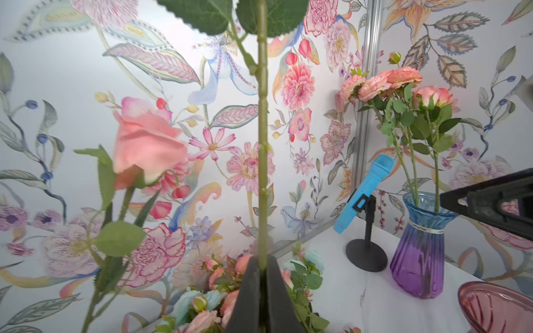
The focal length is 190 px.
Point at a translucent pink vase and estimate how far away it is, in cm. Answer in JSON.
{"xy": [417, 264], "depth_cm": 43.8}
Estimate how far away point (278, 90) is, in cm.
50.4
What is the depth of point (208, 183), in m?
0.449
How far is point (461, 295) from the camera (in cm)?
23.6
